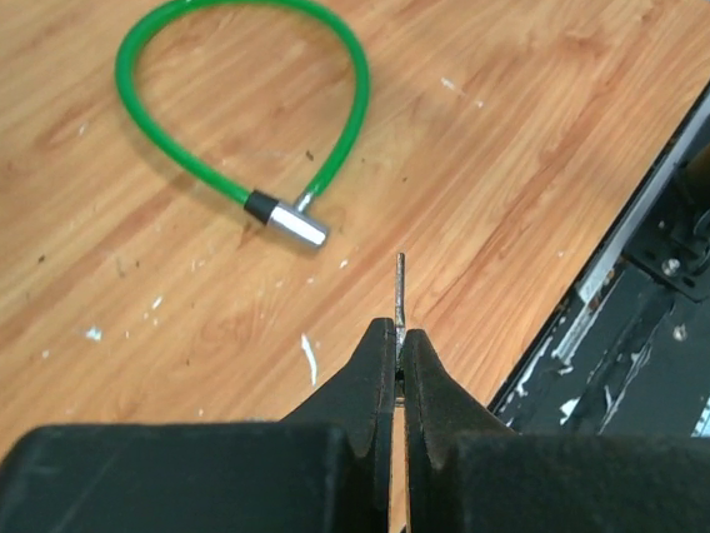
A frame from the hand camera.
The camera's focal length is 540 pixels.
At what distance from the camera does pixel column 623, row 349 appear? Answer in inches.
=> about 14.6 inches
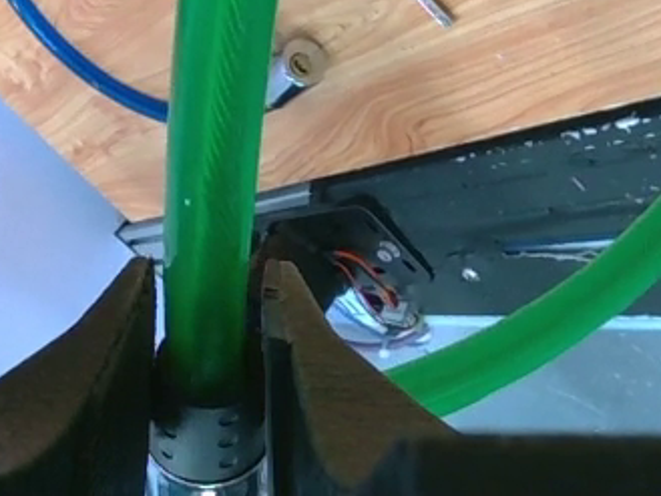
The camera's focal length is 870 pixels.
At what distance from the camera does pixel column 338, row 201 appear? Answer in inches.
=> about 20.8 inches
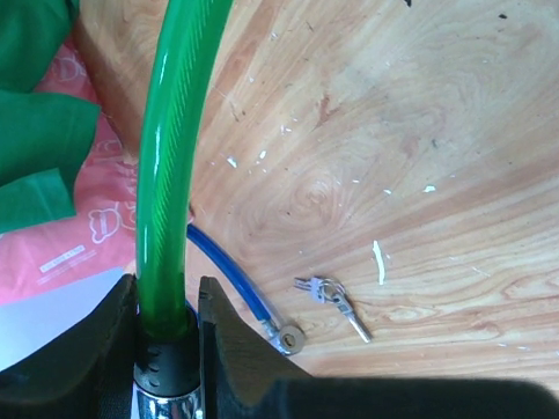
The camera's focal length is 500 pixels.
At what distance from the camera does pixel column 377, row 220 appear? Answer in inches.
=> about 11.9 inches
